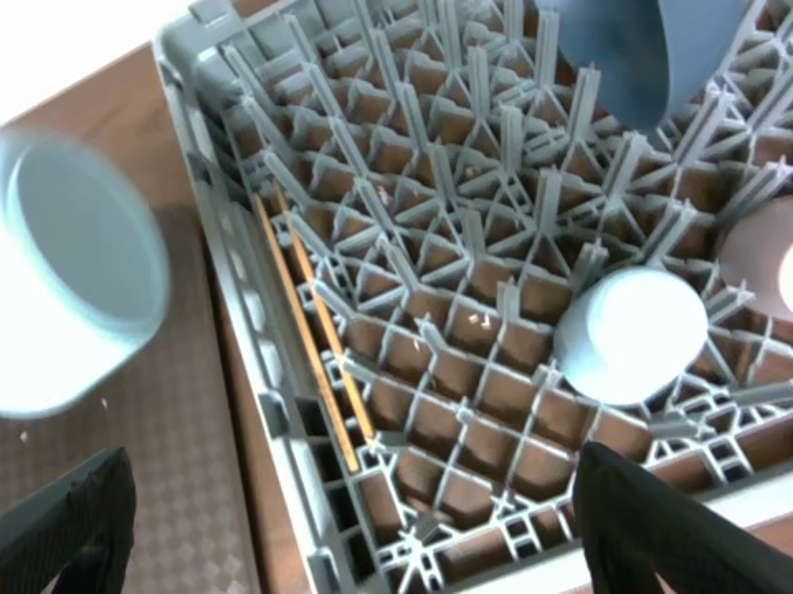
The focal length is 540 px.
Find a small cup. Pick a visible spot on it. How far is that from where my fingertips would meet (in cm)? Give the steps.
Where the fingertips would meet: at (353, 490), depth ≈ 9.5 cm
Small cup: at (633, 327), depth ≈ 26.8 cm
Forward = object depth - fingertip depth = 26.8 - 9.5 = 17.3 cm
Right of the fingertips ≈ 14.0 cm
Down from the fingertips ≈ -1.8 cm
Distance = sqrt(forward^2 + right^2 + down^2) = sqrt(17.3^2 + 14.0^2 + (-1.8)^2) = 22.3 cm
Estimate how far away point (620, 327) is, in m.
0.270
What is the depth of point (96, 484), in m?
0.080
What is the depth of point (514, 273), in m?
0.395
